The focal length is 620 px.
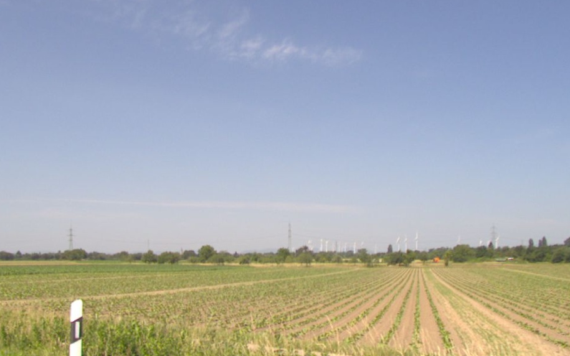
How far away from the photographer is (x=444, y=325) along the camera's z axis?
1005 inches

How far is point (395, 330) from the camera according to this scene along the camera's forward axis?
21650 millimetres

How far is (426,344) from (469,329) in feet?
20.8

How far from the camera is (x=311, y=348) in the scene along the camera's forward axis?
13998mm

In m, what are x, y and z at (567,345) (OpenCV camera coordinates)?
(7.73, 4.52, 17.54)

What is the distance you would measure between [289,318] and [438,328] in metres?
6.05

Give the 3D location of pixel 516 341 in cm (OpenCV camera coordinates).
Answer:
(706, 493, 1944)

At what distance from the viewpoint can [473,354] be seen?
1527 centimetres

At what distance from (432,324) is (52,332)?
63.3 ft

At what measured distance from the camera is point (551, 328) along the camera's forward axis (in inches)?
934

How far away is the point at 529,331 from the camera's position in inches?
910

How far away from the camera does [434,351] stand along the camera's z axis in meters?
15.5

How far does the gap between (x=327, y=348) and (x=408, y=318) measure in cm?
1630

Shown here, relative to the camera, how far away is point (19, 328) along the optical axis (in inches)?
419

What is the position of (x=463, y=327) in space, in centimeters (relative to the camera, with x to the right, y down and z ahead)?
(700, 576, 2473)

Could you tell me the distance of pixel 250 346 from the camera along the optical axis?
14720mm
